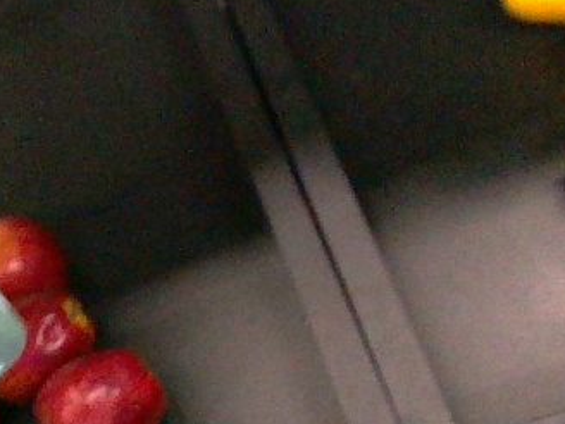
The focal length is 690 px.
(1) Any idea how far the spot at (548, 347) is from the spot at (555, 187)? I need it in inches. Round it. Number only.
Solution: 4
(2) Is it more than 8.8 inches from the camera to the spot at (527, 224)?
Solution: Yes
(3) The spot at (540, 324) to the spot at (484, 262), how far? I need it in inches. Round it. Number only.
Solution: 2
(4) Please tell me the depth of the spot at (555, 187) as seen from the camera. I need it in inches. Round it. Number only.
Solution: 17
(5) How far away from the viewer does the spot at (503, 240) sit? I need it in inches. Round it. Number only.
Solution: 16
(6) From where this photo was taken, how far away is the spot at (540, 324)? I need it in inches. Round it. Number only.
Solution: 15
